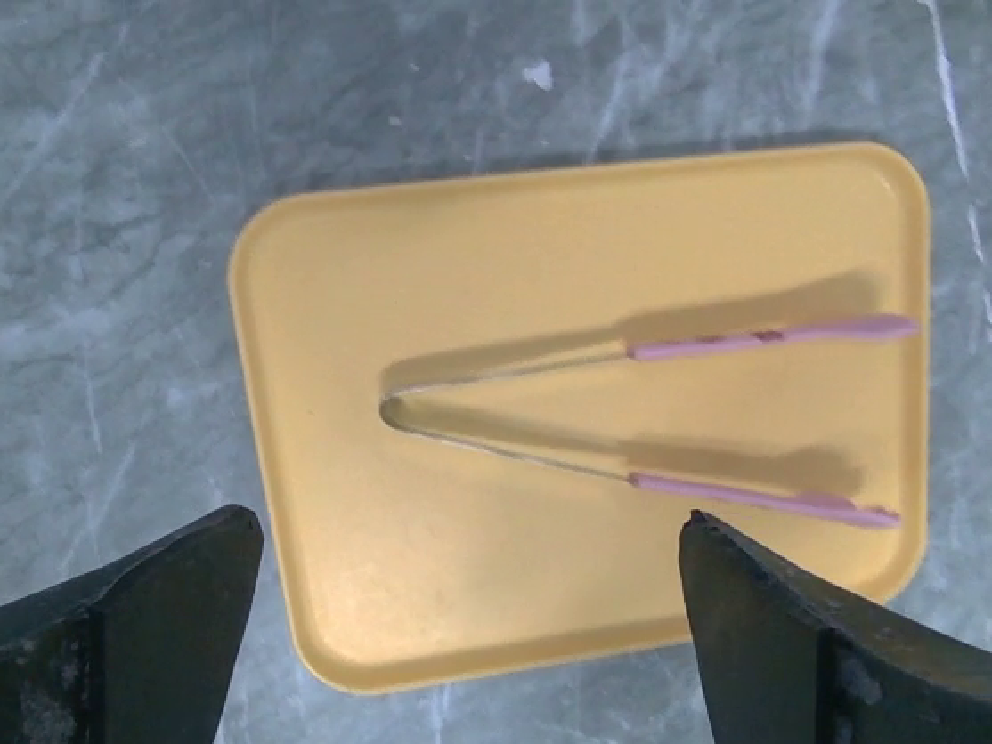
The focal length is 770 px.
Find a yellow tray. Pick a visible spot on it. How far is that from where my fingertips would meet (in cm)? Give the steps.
Where the fingertips would meet: at (465, 522), depth ≈ 14.9 cm
Yellow tray: at (474, 565), depth ≈ 36.0 cm
Ahead = object depth - fingertip depth = 36.0 - 14.9 = 21.1 cm
Right of the fingertips ≈ -0.4 cm
Down from the fingertips ≈ 4.5 cm
Distance = √(ahead² + right² + down²) = √(21.1² + (-0.4)² + 4.5²) = 21.6 cm
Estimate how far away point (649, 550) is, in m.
0.37
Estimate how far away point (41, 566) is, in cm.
33.4
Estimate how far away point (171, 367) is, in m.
0.33
